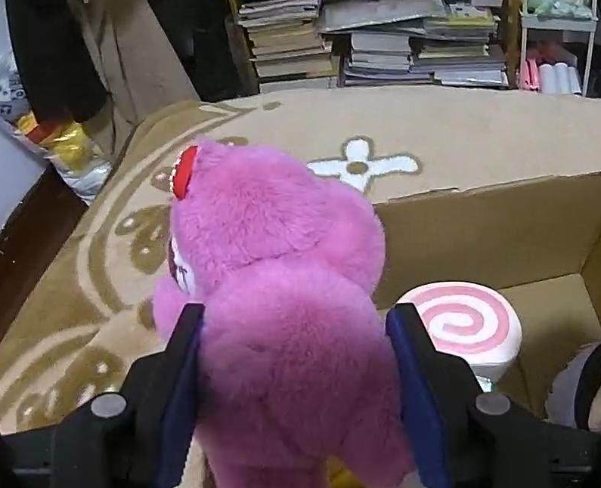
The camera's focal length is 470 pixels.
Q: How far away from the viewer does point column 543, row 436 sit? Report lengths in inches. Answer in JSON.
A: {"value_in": 3}
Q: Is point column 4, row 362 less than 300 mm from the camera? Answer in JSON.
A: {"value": false}
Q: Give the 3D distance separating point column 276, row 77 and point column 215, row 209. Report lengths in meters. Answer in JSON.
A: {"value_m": 1.10}
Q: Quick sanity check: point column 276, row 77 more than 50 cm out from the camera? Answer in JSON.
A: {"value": true}
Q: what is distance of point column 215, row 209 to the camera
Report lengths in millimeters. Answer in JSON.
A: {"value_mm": 119}
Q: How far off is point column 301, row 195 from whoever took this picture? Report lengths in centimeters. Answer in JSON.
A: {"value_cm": 12}
